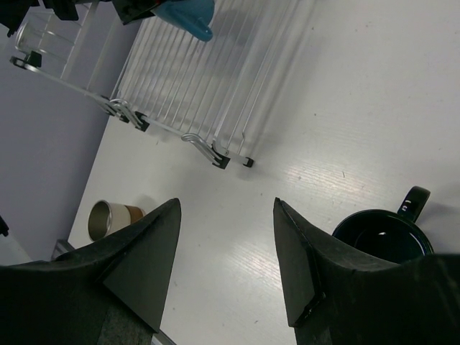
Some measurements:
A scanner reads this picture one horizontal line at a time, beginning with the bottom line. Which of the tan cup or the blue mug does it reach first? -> the tan cup
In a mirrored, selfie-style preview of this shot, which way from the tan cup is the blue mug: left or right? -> left
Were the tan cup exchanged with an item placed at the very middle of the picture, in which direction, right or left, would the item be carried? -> left
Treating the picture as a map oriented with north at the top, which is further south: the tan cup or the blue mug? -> the tan cup
